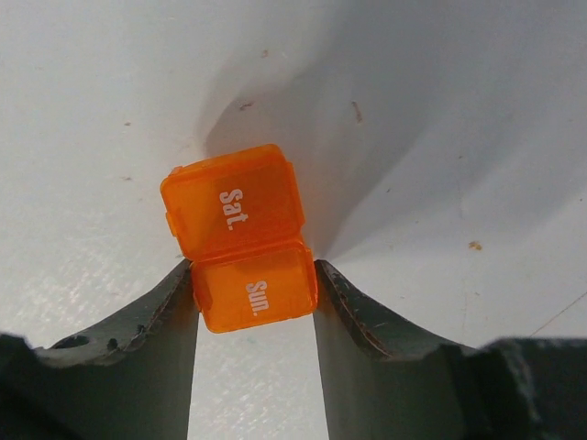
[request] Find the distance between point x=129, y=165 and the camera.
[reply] about 13.7 centimetres
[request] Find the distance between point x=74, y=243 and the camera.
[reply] about 14.7 centimetres
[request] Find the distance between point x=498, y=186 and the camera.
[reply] about 14.8 centimetres
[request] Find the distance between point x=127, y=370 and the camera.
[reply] about 5.9 centimetres
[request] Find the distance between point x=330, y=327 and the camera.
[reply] about 11.0 centimetres
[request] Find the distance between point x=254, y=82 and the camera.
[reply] about 13.0 centimetres
